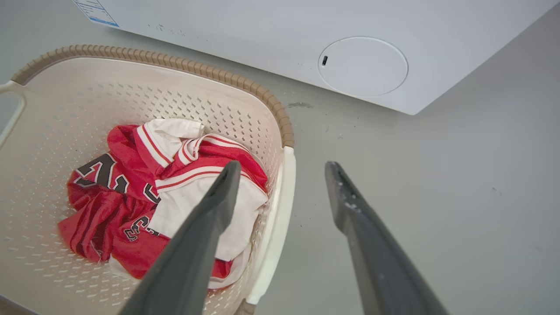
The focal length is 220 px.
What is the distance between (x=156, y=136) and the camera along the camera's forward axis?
0.302 meters

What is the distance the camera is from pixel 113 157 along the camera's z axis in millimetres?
304

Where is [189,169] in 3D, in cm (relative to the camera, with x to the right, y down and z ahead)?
(-11.8, 1.8, 28.9)

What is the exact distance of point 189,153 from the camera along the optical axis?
294 millimetres

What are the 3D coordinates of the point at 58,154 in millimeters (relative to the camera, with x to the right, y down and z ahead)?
(-300, -1, 288)

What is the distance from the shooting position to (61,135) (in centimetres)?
28.7

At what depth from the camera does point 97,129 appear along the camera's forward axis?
0.315m

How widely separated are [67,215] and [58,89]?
0.165 meters

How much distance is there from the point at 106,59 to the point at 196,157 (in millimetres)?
159

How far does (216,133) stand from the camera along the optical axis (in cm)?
31.5

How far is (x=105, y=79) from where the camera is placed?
11.12 inches

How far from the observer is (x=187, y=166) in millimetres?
291

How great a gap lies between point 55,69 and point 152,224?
0.222 meters

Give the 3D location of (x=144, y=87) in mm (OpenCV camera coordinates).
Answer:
(-178, -90, 286)

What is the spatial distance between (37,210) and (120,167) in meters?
0.105

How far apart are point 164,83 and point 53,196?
21.5cm

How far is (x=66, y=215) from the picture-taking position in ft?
0.926

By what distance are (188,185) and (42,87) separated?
0.690 feet
